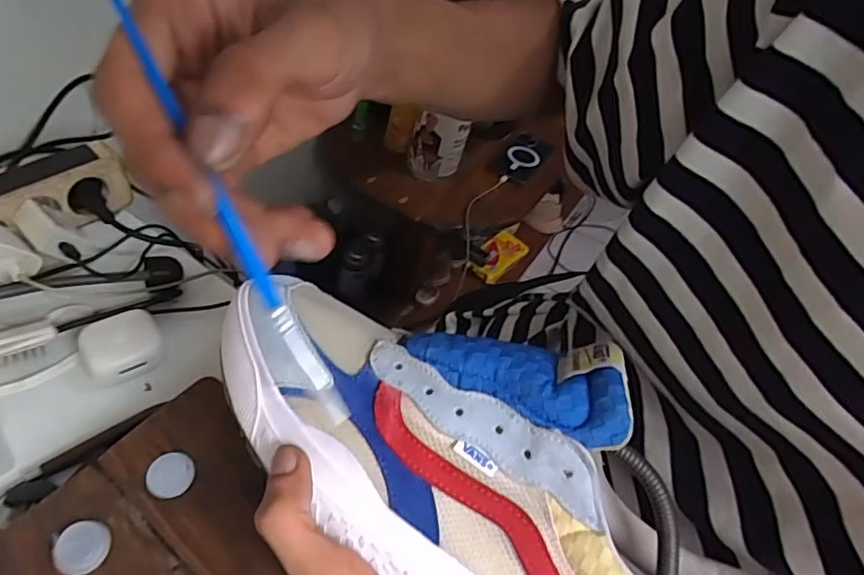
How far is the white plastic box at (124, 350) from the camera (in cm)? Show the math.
Edge pixels: (80, 360), (159, 329)
Physical size ≈ 6.4 cm
Apparent size = √((159 − 80)² + (360 − 329)²) = 85 px
Focal length ≈ 560 px
Distance = focal length × physical size / apparent size = 560 × 6.4 / 85 = 42.2 cm
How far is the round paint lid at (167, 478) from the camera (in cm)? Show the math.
Edge pixels: (145, 475), (196, 475)
Physical size ≈ 3.1 cm
Apparent size = 196 − 145 = 51 px
Distance = focal length × physical size / apparent size = 560 × 3.1 / 51 = 34.0 cm
